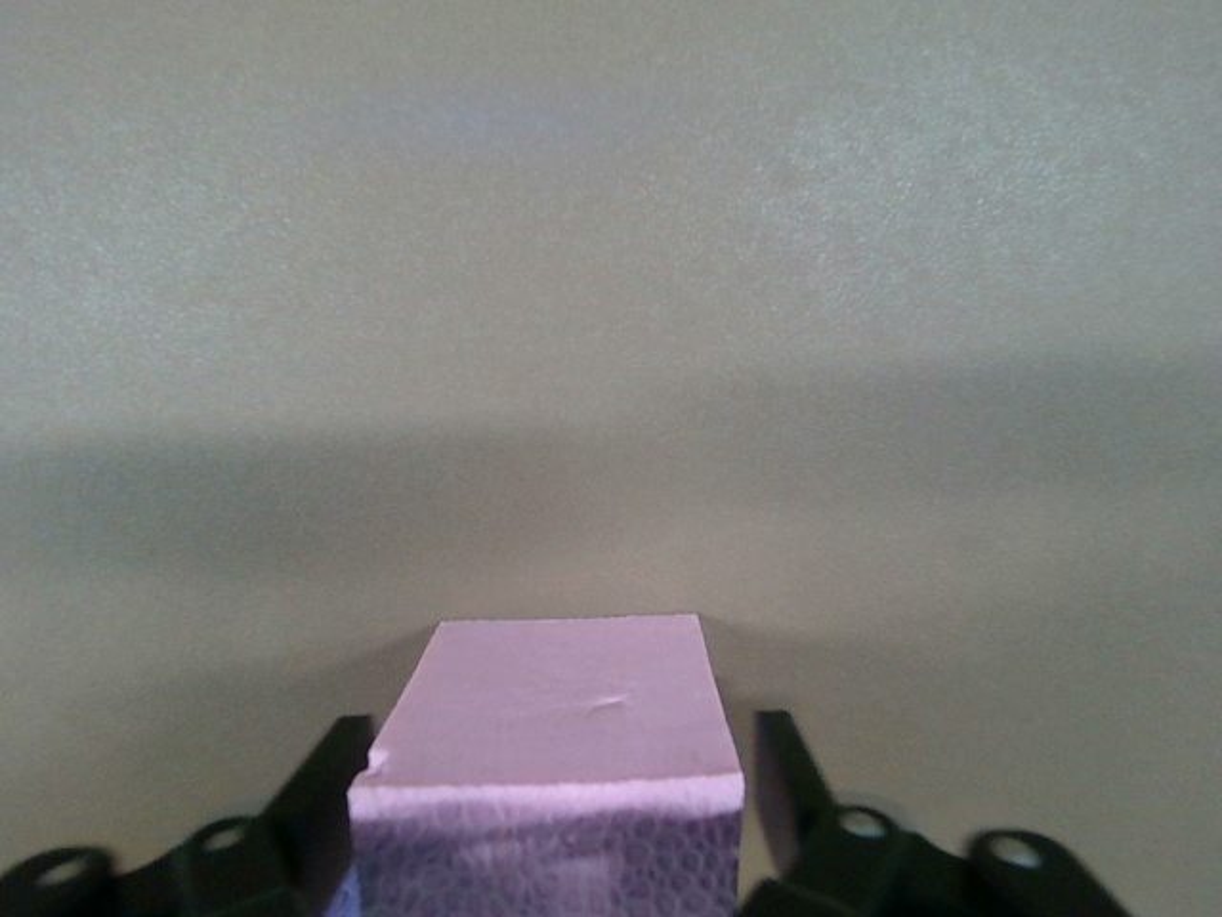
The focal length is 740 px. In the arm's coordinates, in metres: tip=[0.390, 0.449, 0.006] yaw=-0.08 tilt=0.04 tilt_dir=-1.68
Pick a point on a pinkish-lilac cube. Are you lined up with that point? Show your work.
Pinkish-lilac cube: at (543, 719)
Where the gripper would land: (566, 730)
Offset right in the image ≈ -0.002 m
Offset up in the image ≈ 0.021 m
Image right, in the arm's axes = (cos(yaw), sin(yaw)) = (cos(-0.08), sin(-0.08)) = (0.997, -0.080)
Image up, in the arm's axes = (-sin(yaw), cos(yaw)) = (0.080, 0.997)
Move = offset right · image right + offset up · image up = -0.002 · (0.997, -0.080) + 0.021 · (0.080, 0.997) = (0.000, 0.021) m
Goal = tip + move = (0.390, 0.449) + (0.000, 0.021) = (0.390, 0.470) m
Distance to move = √(0.000² + 0.021²) = 0.021 m
Lined up (within 0.02 m)? 0.021 ≥ 0.02, so no
